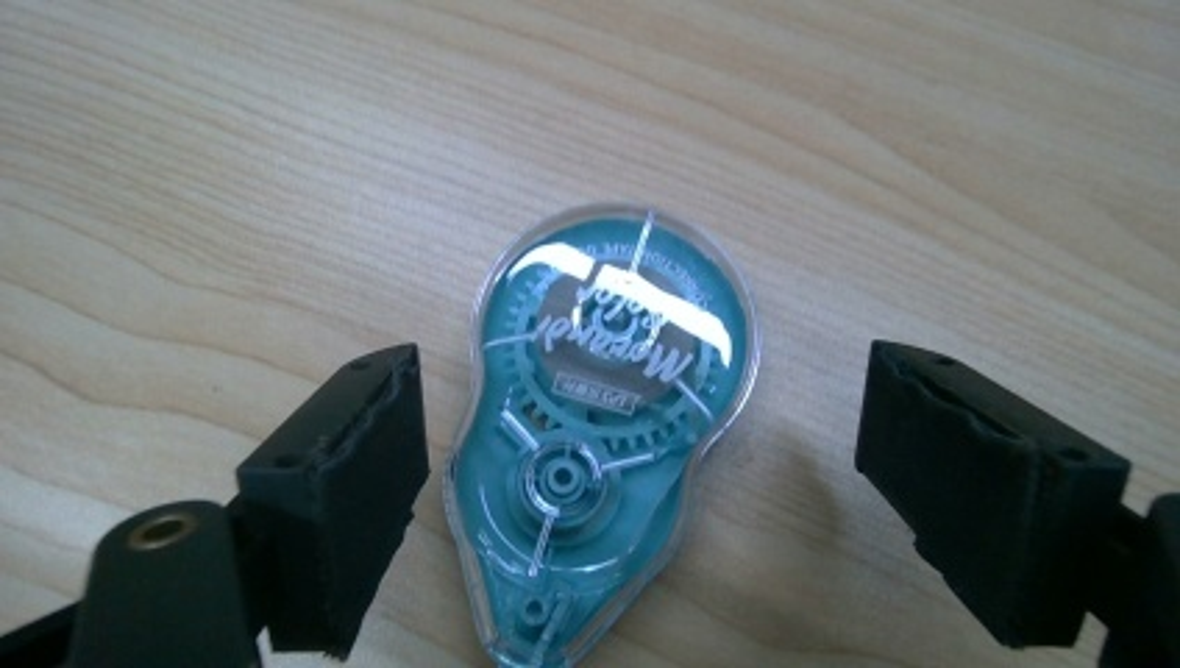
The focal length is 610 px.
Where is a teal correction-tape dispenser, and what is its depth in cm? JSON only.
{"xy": [602, 432], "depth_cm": 10.5}
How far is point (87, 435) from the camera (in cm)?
11.2
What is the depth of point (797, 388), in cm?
12.0
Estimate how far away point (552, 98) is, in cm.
14.4
